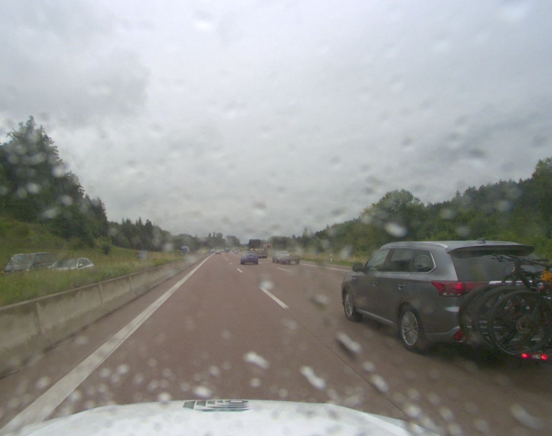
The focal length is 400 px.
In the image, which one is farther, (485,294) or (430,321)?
(430,321)

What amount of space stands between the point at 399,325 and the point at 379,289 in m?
0.93

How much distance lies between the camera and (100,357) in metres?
5.37

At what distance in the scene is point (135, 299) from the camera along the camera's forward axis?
40.3ft

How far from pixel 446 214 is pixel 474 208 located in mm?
4463

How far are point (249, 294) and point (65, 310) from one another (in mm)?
7431

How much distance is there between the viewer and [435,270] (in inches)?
232

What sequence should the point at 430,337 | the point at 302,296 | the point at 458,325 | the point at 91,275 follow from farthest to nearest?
the point at 302,296 → the point at 91,275 → the point at 430,337 → the point at 458,325

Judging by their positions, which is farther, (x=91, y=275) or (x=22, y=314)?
(x=91, y=275)

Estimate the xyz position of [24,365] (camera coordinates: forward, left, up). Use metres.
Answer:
(4.83, 3.44, -1.98)

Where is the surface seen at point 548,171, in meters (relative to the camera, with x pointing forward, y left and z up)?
(61.92, -35.94, 5.87)

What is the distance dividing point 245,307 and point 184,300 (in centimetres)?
250

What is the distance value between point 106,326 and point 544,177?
2617 inches

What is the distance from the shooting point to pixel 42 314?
5949mm

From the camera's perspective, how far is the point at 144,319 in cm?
855

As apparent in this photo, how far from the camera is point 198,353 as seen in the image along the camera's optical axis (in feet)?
19.2

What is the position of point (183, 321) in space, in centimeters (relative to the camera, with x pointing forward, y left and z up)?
(854, 210, -227)

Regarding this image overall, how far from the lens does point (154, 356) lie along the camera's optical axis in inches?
216

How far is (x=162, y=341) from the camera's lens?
646cm

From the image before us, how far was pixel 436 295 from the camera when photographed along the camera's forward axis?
5.55 meters

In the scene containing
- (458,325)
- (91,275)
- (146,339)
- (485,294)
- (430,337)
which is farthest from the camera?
(91,275)

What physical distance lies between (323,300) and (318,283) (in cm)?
612
